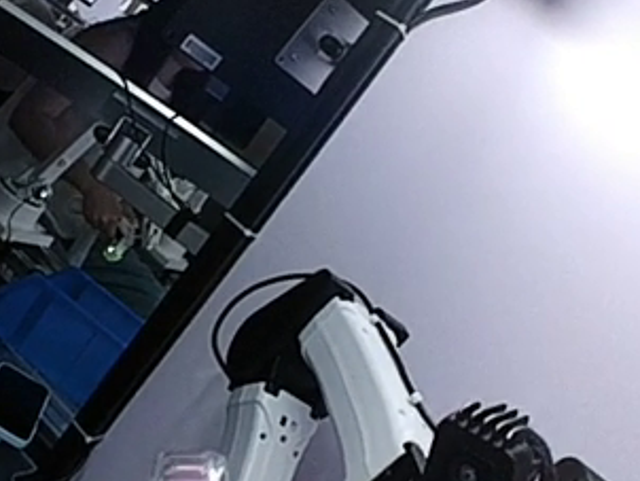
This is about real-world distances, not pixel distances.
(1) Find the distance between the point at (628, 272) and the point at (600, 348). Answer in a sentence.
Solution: That's roughly 2.9 inches.
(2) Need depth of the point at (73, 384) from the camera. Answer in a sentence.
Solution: It's roughly 35.8 inches from the lens.
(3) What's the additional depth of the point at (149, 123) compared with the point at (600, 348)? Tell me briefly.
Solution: Something like 8.5 inches.
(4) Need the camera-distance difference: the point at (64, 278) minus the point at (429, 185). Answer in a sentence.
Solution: The point at (64, 278) sits 13.2 inches further back.
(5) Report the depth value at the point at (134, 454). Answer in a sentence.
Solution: That's 29.2 inches.
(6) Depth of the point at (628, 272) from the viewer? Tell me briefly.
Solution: 24.9 inches, roughly.
